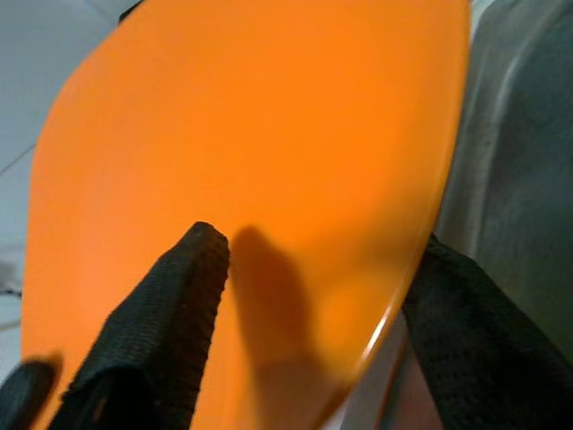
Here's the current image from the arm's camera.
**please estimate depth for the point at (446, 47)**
I'd say 8.4 cm.

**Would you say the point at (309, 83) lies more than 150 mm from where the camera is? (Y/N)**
N.

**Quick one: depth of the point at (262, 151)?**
Estimated at 11.7 cm.

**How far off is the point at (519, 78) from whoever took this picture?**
Looks like 22.5 cm.

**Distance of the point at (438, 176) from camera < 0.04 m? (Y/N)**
N.

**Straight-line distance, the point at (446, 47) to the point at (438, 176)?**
Around 3.3 cm.

